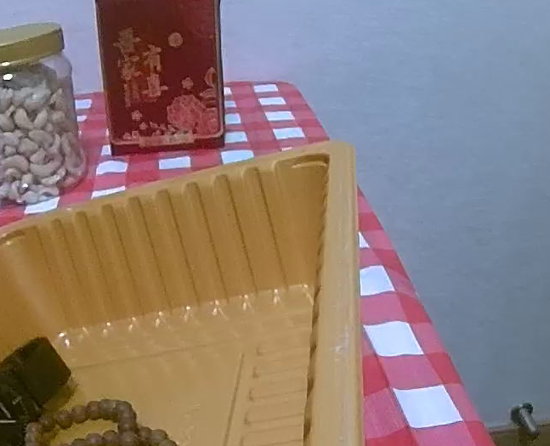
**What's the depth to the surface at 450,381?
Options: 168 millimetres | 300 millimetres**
300 millimetres

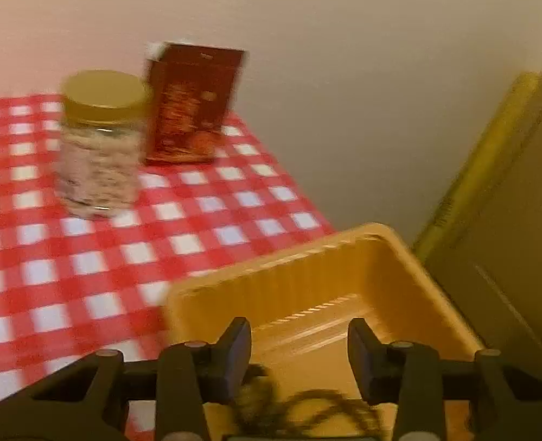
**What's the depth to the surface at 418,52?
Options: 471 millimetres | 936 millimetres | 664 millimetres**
936 millimetres

